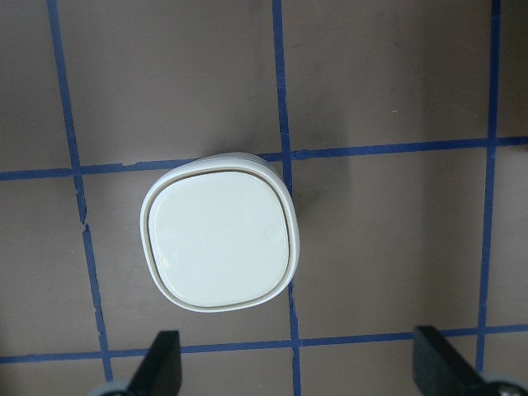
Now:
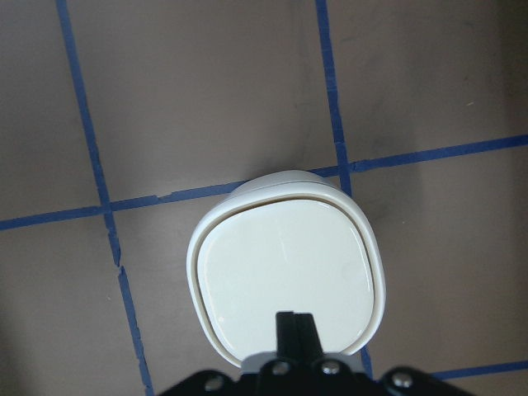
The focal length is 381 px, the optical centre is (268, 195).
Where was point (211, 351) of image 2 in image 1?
[161, 304]
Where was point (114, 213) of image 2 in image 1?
[83, 176]
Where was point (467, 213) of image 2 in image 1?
[385, 202]
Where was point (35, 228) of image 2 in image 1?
[9, 183]
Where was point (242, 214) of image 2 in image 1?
[188, 180]
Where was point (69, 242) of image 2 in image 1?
[40, 199]
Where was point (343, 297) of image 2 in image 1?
[264, 253]
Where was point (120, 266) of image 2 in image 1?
[84, 224]
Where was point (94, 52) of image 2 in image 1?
[76, 32]
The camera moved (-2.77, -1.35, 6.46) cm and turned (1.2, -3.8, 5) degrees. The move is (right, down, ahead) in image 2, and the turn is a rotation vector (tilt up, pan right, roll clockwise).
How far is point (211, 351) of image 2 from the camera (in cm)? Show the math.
Same point in image 1: (161, 304)
Lens distortion: small
With the camera's turn undone = (161, 304) rotated by (-1.2, 3.8, -5) degrees = (197, 319)
Disparity in y = 319 - 351 = -32 px
Pixels from centre = 319 - 195 = 124 px
Depth = (focal length * move down - pixels from centre * move ahead) / disparity = (381 * (-1.35) - 124 * 6.46) / (-32) = (-514.35 - 801.04) / (-32) = -1315.39 / (-32) = 41.1 cm
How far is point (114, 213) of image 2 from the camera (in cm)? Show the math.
Same point in image 1: (83, 176)
Lens distortion: small
With the camera's turn undone = (83, 176) rotated by (-1.2, 3.8, -5) degrees = (113, 199)
Disparity in y = 199 - 213 = -14 px
Pixels from centre = 199 - 195 = 4 px
Depth = (focal length * move down - pixels from centre * move ahead) / disparity = (381 * (-1.35) - 4 * 6.46) / (-14) = (-514.35 - 25.84) / (-14) = -540.19 / (-14) = 38.6 cm
